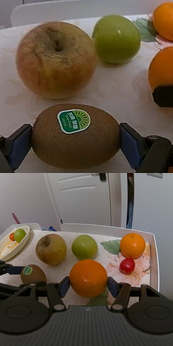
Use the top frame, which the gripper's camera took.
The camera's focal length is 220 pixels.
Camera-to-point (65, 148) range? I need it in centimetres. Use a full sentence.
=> The estimated depth of point (65, 148) from the camera is 12.5 centimeters.
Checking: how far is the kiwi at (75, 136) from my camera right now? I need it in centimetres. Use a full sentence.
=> The distance between the camera and the kiwi at (75, 136) comes out to 12.6 centimeters.
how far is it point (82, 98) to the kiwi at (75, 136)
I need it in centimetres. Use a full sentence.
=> The distance from point (82, 98) to the kiwi at (75, 136) is 8.5 centimeters.
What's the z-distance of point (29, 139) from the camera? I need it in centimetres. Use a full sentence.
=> The range from the camera to point (29, 139) is 13.2 centimeters.
